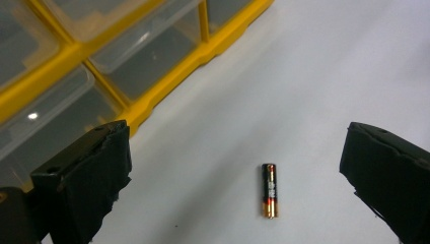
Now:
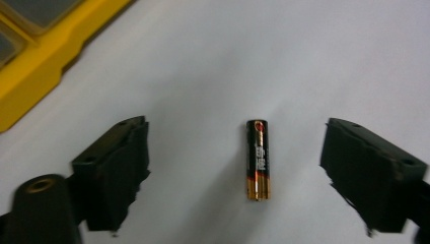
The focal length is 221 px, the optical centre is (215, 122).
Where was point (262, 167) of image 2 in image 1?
[272, 195]
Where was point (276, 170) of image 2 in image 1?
[282, 198]
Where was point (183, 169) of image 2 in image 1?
[218, 195]
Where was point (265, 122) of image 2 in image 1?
[274, 165]
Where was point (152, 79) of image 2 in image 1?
[197, 133]
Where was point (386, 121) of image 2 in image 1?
hidden
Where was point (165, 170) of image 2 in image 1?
[207, 195]
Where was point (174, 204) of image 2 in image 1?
[213, 220]
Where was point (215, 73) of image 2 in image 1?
[240, 130]
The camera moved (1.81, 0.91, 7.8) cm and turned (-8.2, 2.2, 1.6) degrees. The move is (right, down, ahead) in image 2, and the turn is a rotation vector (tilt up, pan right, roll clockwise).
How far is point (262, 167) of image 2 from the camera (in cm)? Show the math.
Same point in image 1: (272, 195)
Lens distortion: small
Without the rotation = (272, 195) rotated by (8.2, -2.2, -1.6) degrees = (263, 159)
Shift in y = 159 - 167 = -8 px, too small to triangulate
Depth ≈ 13.2 cm
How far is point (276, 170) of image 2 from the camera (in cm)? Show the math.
Same point in image 1: (282, 198)
Lens distortion: small
Without the rotation = (282, 198) rotated by (8.2, -2.2, -1.6) degrees = (272, 162)
Shift in y = 162 - 170 = -8 px, too small to triangulate
Depth ≈ 14.5 cm
